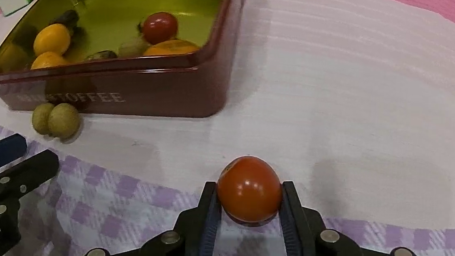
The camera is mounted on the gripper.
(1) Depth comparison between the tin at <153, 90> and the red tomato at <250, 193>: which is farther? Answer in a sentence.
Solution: Between the tin at <153, 90> and the red tomato at <250, 193>, the greater distance from the camera belongs to the tin.
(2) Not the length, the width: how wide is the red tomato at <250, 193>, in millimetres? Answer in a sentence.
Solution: Side to side, the width of the red tomato at <250, 193> is about 29 millimetres.
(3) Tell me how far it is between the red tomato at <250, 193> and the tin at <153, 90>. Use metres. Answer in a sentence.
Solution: A string stretched from the red tomato at <250, 193> to the tin at <153, 90> would measure 0.078 metres.
